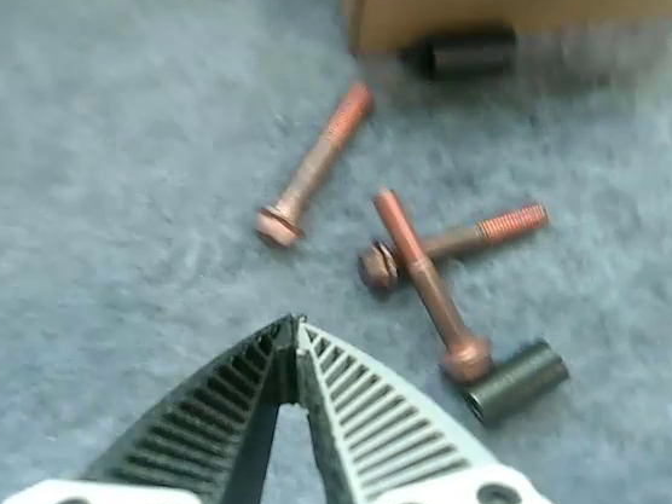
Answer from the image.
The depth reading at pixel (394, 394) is 102 millimetres.
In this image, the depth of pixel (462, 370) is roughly 198 millimetres.
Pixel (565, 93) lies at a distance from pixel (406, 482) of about 197 millimetres.
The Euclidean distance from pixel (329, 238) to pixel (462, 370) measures 70 millimetres.
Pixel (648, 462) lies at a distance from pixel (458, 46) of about 173 millimetres.
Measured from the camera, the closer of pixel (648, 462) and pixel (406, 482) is pixel (406, 482).
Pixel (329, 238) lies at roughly 215 millimetres from the camera.
